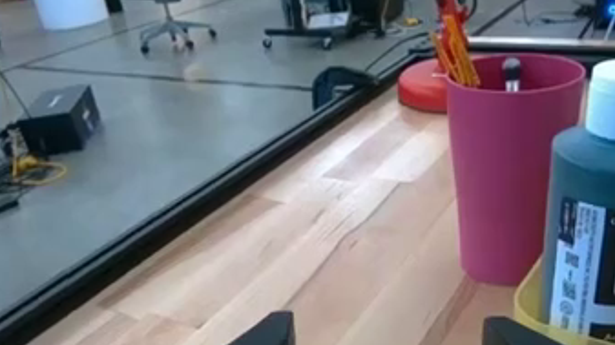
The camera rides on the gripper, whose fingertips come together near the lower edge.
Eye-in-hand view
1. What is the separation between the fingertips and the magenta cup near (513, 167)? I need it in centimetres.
The magenta cup near (513, 167) is 24.2 cm away.
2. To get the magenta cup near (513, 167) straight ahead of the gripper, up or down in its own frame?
The gripper should go down.
